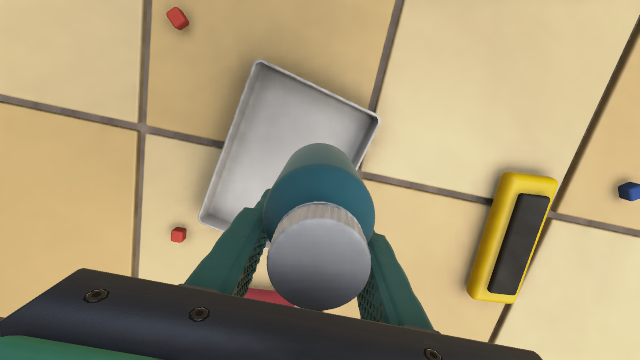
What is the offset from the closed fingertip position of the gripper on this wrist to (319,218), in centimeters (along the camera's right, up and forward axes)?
(0.5, 1.1, -11.4)

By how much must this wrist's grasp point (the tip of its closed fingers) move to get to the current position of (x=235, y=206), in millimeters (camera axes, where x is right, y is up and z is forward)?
(-98, -8, 121)

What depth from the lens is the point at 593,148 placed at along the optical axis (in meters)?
0.315

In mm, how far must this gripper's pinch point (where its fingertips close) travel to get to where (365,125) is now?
141

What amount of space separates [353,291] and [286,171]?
6.7cm

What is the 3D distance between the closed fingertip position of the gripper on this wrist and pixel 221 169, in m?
0.150

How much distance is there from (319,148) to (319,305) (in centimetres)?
10.5

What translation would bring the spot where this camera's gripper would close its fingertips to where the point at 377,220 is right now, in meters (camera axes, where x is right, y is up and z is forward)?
(0.077, -0.026, 0.131)

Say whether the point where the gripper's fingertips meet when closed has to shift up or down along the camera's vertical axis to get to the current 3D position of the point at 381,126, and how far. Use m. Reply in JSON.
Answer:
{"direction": "up", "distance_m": 0.085}

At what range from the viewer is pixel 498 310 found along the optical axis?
373 mm

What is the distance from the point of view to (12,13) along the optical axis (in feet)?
0.909

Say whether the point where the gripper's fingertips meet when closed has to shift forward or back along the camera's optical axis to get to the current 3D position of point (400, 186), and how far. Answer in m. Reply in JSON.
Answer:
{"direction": "forward", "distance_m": 0.122}

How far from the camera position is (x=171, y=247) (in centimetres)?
34.6

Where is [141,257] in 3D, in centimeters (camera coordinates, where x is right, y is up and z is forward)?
(-23.1, -10.0, 35.0)

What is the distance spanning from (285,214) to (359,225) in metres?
0.032

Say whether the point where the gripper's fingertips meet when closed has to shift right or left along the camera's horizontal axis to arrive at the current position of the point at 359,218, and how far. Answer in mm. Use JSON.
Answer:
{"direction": "right", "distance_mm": 23}

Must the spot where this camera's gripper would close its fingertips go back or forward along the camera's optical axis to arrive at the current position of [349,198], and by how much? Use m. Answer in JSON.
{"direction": "back", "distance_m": 0.086}

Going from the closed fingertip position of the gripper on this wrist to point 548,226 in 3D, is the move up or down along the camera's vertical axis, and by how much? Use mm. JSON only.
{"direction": "down", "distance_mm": 34}

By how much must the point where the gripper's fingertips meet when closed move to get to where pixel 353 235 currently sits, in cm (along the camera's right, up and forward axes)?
(1.7, 0.5, -11.3)

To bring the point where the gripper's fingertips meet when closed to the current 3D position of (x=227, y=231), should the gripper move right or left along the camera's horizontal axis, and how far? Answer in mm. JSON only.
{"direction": "left", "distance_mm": 38}
